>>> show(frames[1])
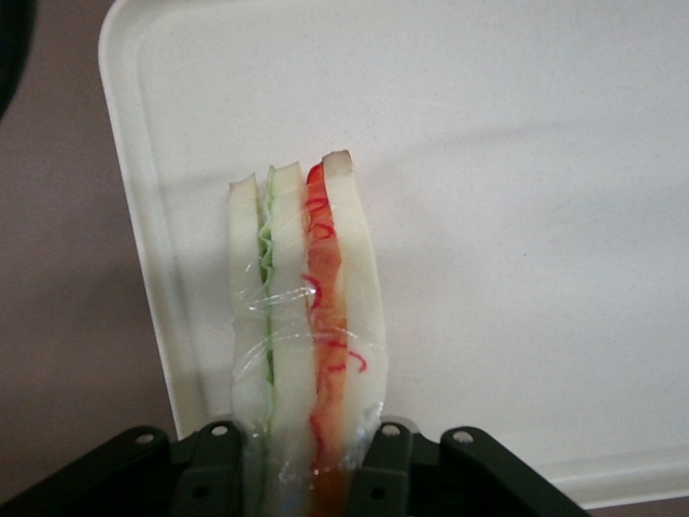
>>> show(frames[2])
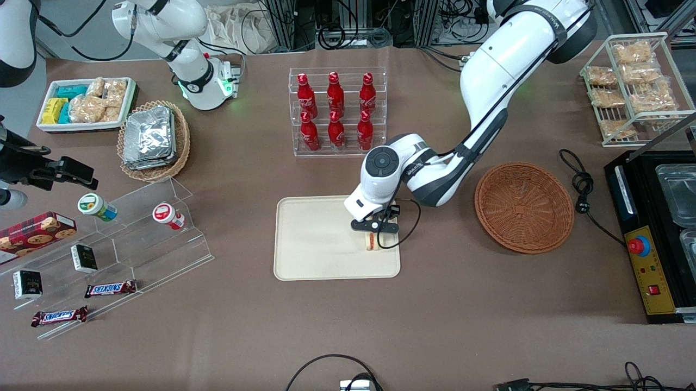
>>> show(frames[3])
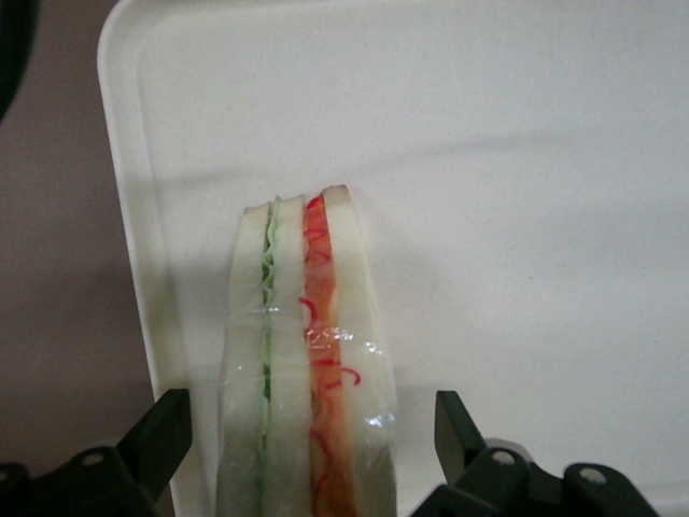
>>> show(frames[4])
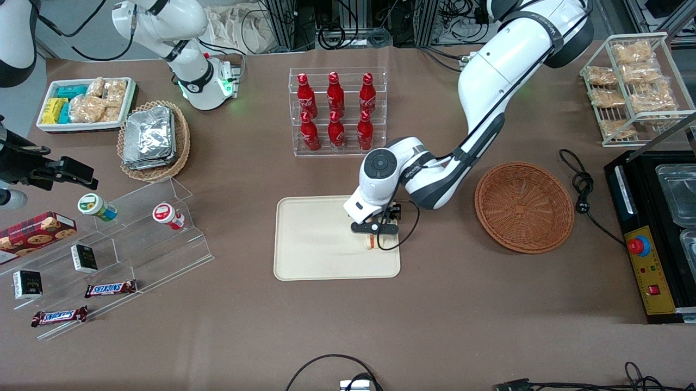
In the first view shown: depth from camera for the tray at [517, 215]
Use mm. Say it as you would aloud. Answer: One hundred ninety-eight millimetres
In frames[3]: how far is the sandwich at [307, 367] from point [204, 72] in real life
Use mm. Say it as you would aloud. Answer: One hundred thirty-four millimetres
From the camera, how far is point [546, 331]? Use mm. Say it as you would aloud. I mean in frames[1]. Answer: Two hundred six millimetres
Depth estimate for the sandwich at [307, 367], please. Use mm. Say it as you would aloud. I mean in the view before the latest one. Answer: One hundred thirty-two millimetres
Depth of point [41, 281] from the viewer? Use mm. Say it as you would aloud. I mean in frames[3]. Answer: One hundred ninety-two millimetres
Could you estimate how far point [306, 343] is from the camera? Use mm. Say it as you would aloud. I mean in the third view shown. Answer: One hundred thirty-eight millimetres
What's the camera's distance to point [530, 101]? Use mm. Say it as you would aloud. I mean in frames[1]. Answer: One hundred ninety millimetres
